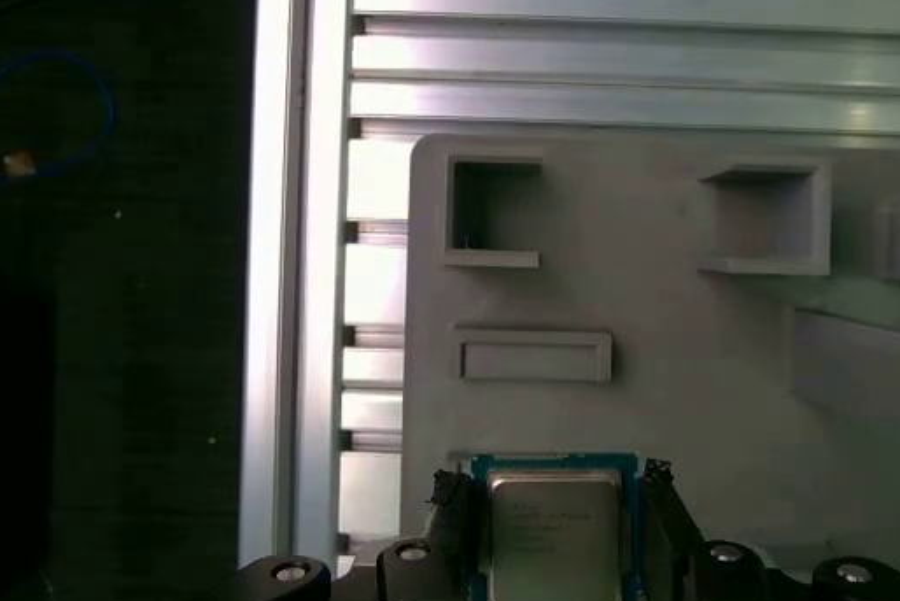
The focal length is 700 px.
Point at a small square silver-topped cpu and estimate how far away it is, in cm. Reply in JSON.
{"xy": [555, 517], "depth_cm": 14.6}
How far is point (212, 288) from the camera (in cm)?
112.9
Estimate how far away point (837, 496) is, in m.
0.26
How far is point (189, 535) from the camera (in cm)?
111.8
